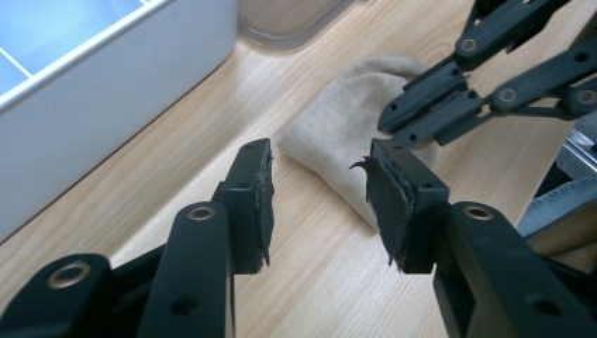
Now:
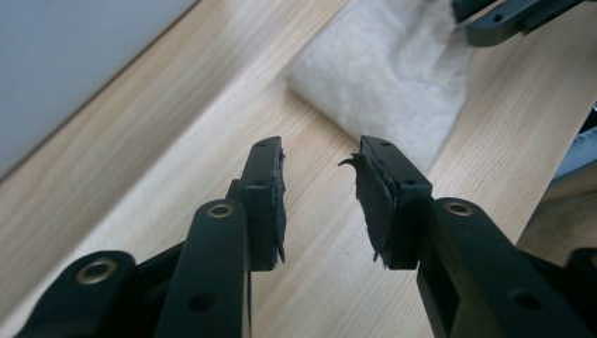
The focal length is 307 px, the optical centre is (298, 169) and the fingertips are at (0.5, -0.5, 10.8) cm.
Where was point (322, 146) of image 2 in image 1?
[309, 195]
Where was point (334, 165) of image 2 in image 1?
[319, 211]
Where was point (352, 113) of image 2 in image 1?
[336, 164]
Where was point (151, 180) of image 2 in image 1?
[162, 217]
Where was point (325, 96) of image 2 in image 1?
[313, 152]
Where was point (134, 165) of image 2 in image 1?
[149, 204]
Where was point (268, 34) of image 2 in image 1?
[269, 99]
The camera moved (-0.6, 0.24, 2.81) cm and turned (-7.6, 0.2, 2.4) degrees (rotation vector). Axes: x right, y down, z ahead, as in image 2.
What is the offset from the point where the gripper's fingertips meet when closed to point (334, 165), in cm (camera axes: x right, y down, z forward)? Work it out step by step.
Match in image 1: (319, 211)
Lens distortion: small
With the camera's turn undone = (319, 211) rotated by (7.6, -0.2, -2.4) degrees = (319, 169)
Parallax in x = 319 - 334 = -15 px
Pixels from centre = 319 - 298 = 21 px
Depth = (focal length * move right - pixels from centre * move ahead) / parallax = (307 * (-0.6) - 21 * 2.81) / (-15) = (-184.2 - 59.01) / (-15) = -243.21 / (-15) = 16.2 cm
Right of the camera = (x - centre x) * depth / focal length = (334 - 298) * 16.2 / 307 = 1.9 cm
Down from the camera = (y - centre y) * depth / focal length = (165 - 169) * 16.2 / 307 = -0.2 cm
From the fingertips = (right, down, depth) - fingertips = (1.9, -0.2, 16.2) - (0.5, -0.5, 10.8) = (1.4, 0.3, 5.4) cm
Between the fingers? no
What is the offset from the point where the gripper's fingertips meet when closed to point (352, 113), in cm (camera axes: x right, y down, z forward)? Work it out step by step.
Match in image 1: (336, 164)
Lens distortion: small
With the camera's turn undone = (336, 164) rotated by (7.6, -0.2, -2.4) degrees = (334, 121)
Parallax in x = 334 - 352 = -18 px
Pixels from centre = 334 - 298 = 36 px
Depth = (focal length * move right - pixels from centre * move ahead) / parallax = (307 * (-0.6) - 36 * 2.81) / (-18) = (-184.2 - 101.16) / (-18) = -285.36 / (-18) = 15.9 cm
Right of the camera = (x - centre x) * depth / focal length = (352 - 298) * 15.9 / 307 = 2.8 cm
Down from the camera = (y - centre y) * depth / focal length = (113 - 169) * 15.9 / 307 = -2.9 cm
From the fingertips = (right, down, depth) - fingertips = (2.8, -2.9, 15.9) - (0.5, -0.5, 10.8) = (2.3, -2.4, 5.1) cm
Between the fingers? no
